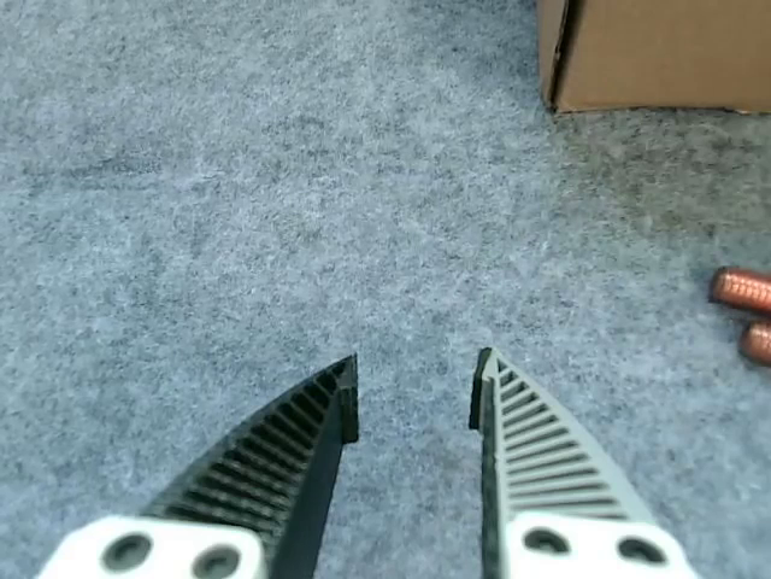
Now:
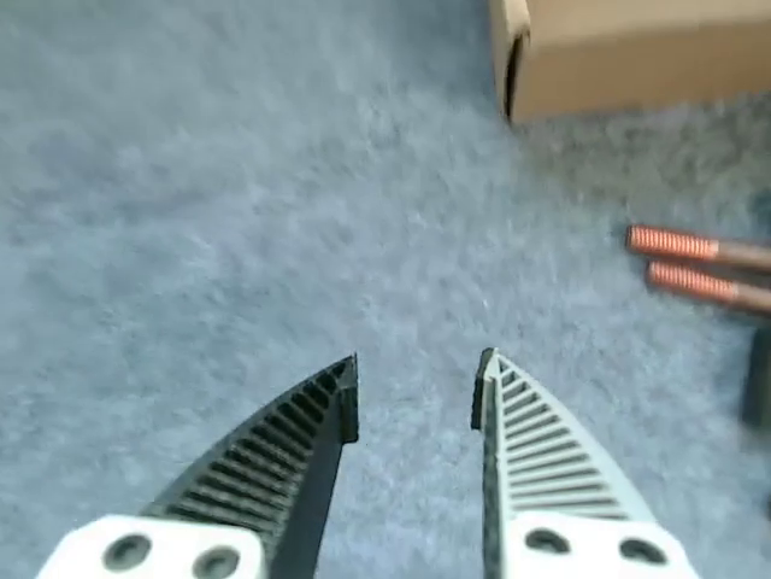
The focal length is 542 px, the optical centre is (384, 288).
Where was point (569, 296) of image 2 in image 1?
[623, 360]
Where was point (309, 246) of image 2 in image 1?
[258, 246]
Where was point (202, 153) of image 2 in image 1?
[144, 114]
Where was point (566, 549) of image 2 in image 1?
on the gripper
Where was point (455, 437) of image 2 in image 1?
[429, 559]
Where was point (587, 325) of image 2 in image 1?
[648, 407]
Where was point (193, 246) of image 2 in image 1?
[103, 228]
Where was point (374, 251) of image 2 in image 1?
[346, 262]
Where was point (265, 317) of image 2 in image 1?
[178, 337]
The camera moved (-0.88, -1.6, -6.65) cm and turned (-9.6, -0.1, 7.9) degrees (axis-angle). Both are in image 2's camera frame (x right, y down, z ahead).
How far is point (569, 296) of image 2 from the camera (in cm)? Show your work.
In image 1: (623, 360)
Lens distortion: small
Without the rotation = (623, 360) rotated by (9.6, 0.1, -7.9) degrees = (625, 236)
Shift in y = 236 − 296 = -60 px
Pixels from centre = 236 − 288 = -52 px
Depth = (focal length × move down − pixels from centre × move ahead) / shift = (542 × (-1.6) − (-52) × (-6.65)) / (-60) = (-867.2 − 345.8) / (-60) = -1213 / (-60) = 20.2 cm
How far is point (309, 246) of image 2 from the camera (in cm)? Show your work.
In image 1: (258, 246)
Lens distortion: small
Without the rotation = (258, 246) rotated by (9.6, 0.1, -7.9) degrees = (245, 171)
Shift in y = 171 − 246 = -75 px
Pixels from centre = 171 − 288 = -117 px
Depth = (focal length × move down − pixels from centre × move ahead) / shift = (542 × (-1.6) − (-117) × (-6.65)) / (-75) = (-867.2 − 778.05) / (-75) = -1645.25 / (-75) = 21.9 cm
